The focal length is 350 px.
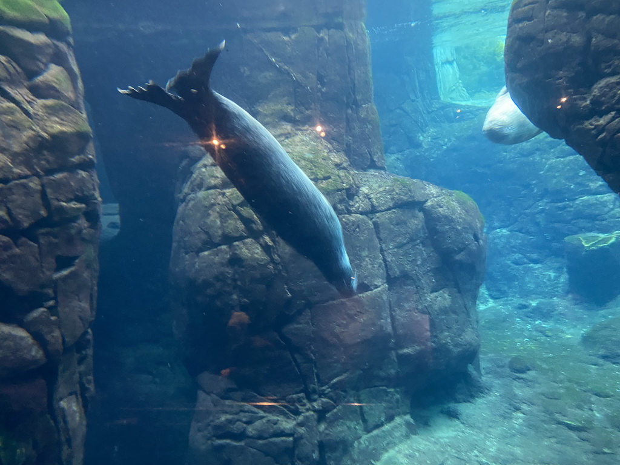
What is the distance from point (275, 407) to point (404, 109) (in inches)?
777

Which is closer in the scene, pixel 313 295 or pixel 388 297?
pixel 313 295

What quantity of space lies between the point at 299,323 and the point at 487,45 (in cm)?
4498

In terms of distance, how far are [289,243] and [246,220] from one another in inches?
128

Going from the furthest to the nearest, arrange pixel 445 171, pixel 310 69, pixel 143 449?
pixel 445 171 → pixel 310 69 → pixel 143 449

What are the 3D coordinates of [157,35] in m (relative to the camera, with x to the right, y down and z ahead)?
(-3.57, -4.60, 8.07)

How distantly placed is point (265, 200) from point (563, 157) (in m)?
18.5

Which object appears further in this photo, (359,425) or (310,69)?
(310,69)

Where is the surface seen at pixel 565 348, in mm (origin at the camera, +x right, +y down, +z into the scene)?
(7502, 3408, 10172)

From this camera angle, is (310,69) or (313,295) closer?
(313,295)

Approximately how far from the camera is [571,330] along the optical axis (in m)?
11.4

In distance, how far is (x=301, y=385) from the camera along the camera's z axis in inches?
246

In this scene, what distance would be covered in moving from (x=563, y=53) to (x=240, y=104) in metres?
6.28

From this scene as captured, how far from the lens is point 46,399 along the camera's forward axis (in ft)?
14.1

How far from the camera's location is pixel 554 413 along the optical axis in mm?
7188

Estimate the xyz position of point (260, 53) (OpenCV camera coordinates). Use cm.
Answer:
(-123, -440, 852)

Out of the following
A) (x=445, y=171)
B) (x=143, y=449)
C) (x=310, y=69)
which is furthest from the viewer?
(x=445, y=171)

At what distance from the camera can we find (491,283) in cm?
1616

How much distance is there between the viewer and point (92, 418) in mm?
7543

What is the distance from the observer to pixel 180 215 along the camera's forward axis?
23.0 ft

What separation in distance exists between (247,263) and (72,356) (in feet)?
9.29

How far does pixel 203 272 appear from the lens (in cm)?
616

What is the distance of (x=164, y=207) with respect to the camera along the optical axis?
8656mm
